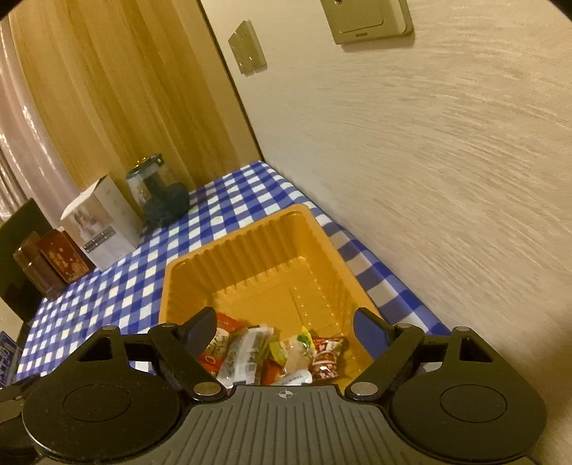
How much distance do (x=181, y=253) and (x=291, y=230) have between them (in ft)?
0.830

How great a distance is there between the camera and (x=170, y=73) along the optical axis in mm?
516

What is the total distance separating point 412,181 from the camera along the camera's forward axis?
0.628 feet

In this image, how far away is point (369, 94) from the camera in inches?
7.08

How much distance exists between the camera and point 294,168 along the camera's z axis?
0.493 metres

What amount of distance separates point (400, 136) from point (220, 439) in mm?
205

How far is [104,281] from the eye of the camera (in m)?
0.533

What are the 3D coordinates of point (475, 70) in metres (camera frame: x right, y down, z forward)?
(0.095, -0.088, 0.085)

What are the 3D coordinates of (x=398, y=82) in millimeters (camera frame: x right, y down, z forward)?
(77, -111, 143)

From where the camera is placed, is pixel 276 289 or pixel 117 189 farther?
pixel 117 189

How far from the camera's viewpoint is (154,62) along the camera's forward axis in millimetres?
484

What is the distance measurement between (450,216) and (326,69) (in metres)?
0.174

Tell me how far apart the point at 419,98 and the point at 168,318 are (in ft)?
1.030

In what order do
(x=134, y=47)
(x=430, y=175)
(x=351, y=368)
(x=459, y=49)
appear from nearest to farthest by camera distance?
(x=459, y=49), (x=430, y=175), (x=351, y=368), (x=134, y=47)

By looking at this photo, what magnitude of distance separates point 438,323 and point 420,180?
0.144 m

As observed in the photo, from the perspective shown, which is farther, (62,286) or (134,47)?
(62,286)

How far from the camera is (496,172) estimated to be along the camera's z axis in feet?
0.354

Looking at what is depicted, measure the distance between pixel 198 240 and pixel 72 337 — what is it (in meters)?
0.362

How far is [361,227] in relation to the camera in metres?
0.333

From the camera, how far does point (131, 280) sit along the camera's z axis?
19.21 inches

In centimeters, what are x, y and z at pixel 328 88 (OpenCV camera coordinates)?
(4.4, -15.8, 23.1)

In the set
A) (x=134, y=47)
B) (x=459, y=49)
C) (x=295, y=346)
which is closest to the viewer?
(x=459, y=49)

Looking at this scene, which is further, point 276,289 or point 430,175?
point 276,289
